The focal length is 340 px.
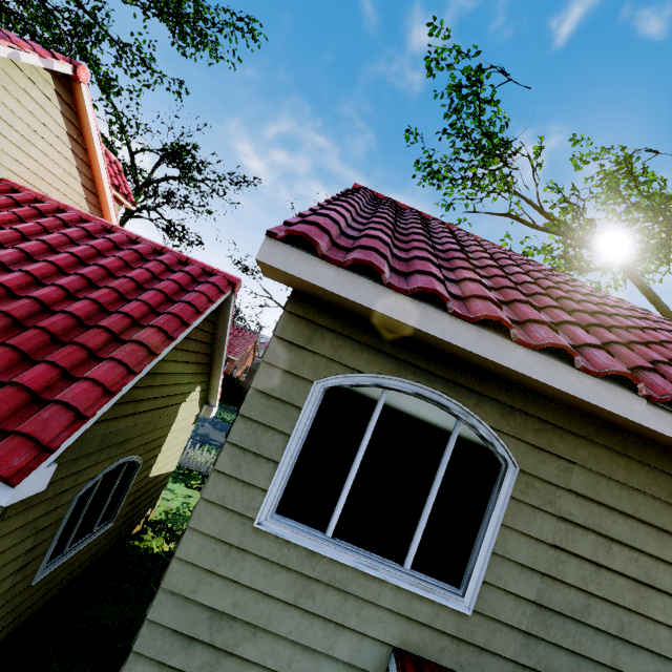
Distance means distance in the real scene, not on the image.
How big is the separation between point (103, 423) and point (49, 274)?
104 inches

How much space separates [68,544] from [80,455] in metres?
2.07

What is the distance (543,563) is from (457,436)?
1.30 metres

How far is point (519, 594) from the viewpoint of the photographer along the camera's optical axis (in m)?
2.91

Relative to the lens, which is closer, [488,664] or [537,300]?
[488,664]

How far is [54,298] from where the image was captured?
16.7 ft

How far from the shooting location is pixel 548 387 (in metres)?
2.76

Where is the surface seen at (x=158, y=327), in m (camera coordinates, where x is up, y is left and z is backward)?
(0.14, 2.81, -5.31)

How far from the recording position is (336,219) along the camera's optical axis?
336 centimetres

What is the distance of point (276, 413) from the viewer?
2.96 metres

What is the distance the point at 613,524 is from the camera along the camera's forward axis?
120 inches

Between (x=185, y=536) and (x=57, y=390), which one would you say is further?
(x=57, y=390)

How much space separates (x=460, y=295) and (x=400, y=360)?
0.79m

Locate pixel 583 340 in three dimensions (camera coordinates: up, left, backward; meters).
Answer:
(-0.04, -2.24, -3.04)

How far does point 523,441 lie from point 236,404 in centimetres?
2902

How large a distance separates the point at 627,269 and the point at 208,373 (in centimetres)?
1701

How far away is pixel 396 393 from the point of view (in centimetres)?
310

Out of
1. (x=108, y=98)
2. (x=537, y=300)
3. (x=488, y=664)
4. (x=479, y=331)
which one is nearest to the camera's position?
(x=479, y=331)

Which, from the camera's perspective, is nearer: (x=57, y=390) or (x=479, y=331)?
(x=479, y=331)

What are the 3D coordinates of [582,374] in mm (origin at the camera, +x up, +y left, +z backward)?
(-305, -1959, -2674)

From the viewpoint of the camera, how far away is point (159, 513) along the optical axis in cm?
966

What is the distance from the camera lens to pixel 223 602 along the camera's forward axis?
2.76 meters

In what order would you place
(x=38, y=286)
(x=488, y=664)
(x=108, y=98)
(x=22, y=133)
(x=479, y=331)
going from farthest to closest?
(x=108, y=98)
(x=22, y=133)
(x=38, y=286)
(x=488, y=664)
(x=479, y=331)
